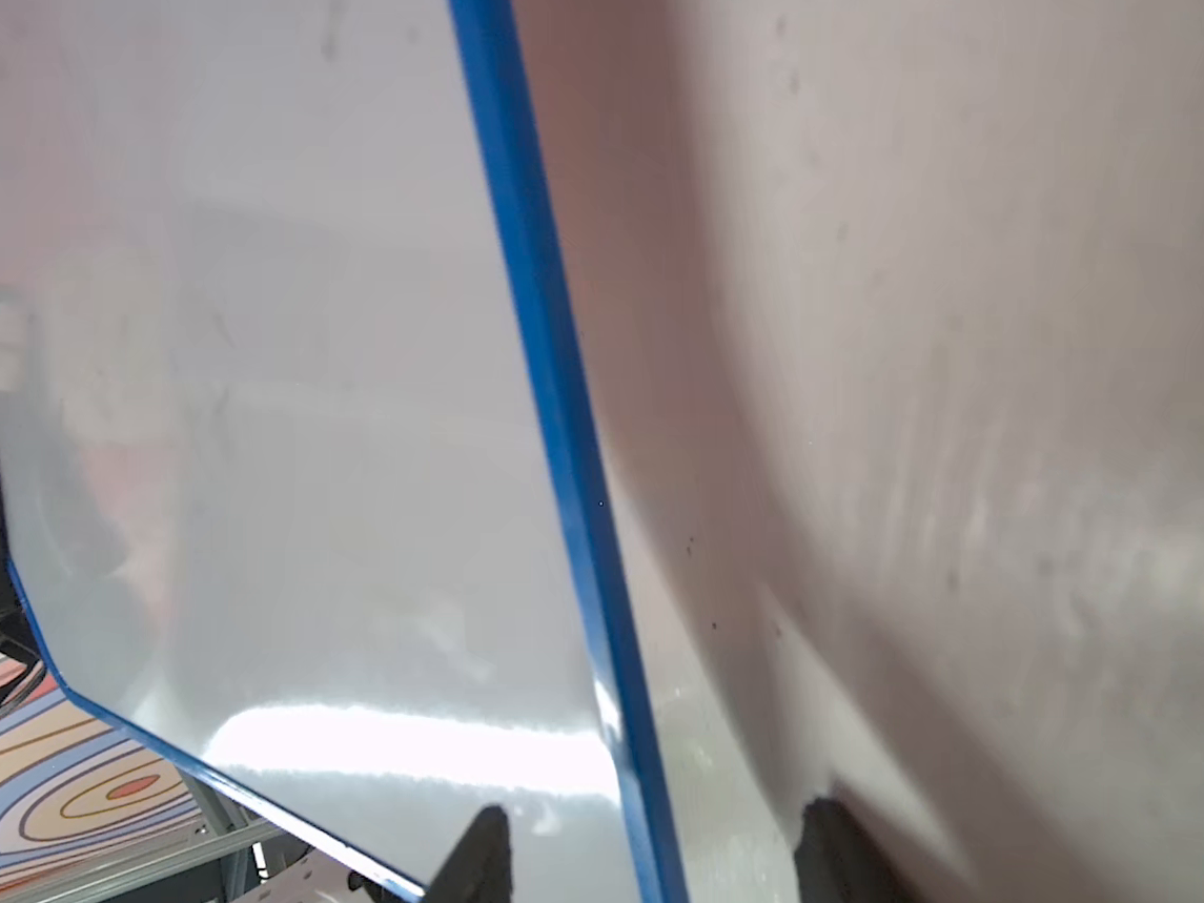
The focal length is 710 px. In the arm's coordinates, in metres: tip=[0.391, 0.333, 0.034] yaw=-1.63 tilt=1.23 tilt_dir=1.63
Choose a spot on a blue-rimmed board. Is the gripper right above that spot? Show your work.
Blue-rimmed board: pixel (184, 101)
Where the gripper would land: (800, 796)
Error right in the picture ≈ -0.079 m
Error up in the picture ≈ 0.076 m
Picture right, in the arm's axes = (cos(yaw), sin(yaw)) = (cos(-1.63), sin(-1.63)) = (-0.059, -0.998)
Picture up, in the arm's axes = (-sin(yaw), cos(yaw)) = (0.998, -0.059)
Move = error right × picture right + error up × picture up = -0.079 × (-0.059, -0.998) + 0.076 × (0.998, -0.059) = (0.081, 0.074) m
Goal = tip + move = (0.391, 0.333) + (0.081, 0.074) = (0.472, 0.407) m
Distance to move = √(0.081² + 0.074²) = 0.110 m
Lined up (within 0.02 m)? 0.110 ≥ 0.02, so no
